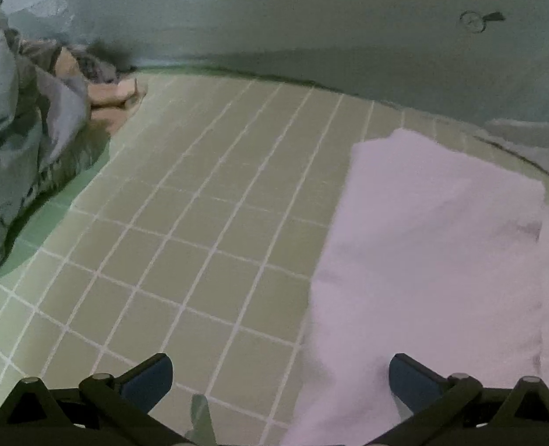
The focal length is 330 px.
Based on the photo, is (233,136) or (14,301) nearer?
(14,301)

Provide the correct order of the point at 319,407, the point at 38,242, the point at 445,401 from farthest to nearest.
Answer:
the point at 38,242 > the point at 319,407 > the point at 445,401

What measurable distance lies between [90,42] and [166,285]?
46.7 centimetres

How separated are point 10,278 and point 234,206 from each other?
199 mm

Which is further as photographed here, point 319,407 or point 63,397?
point 319,407

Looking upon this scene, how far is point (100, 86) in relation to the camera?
34.8cm

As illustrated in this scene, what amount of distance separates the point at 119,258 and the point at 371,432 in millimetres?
196

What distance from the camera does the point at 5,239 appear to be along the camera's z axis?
0.232 metres

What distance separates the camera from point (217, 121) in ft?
1.081

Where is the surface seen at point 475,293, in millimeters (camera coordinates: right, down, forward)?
(132, 42, 186)

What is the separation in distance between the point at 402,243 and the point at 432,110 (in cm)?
23.0

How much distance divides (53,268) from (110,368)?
102mm

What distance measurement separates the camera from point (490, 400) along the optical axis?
70 millimetres

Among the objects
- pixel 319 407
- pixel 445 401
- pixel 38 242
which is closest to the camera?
pixel 445 401

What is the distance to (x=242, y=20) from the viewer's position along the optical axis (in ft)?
1.129

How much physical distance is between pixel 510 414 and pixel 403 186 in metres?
0.193

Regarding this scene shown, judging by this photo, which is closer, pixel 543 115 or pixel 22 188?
pixel 22 188

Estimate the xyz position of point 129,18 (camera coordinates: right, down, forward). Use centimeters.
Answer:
(-20.1, -29.8, 37.1)

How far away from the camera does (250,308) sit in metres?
0.193

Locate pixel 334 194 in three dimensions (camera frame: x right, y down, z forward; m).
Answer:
(0.046, -0.023, 0.257)

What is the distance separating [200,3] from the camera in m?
0.334

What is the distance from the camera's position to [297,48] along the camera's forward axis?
35.6 cm

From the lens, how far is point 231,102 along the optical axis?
35.6 cm
